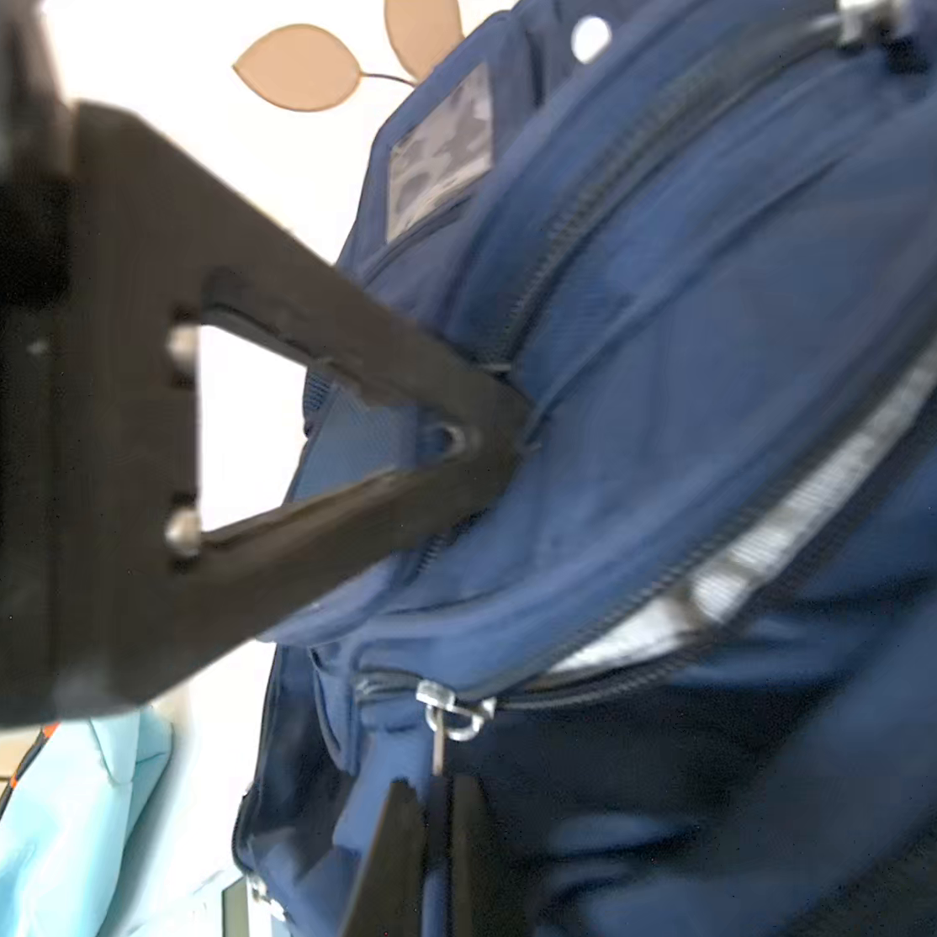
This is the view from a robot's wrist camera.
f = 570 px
* **the pencil case located at [45, 870] offset from fingertips:** Left by 25.0 centimetres / down by 28.5 centimetres / forward by 16.5 centimetres.
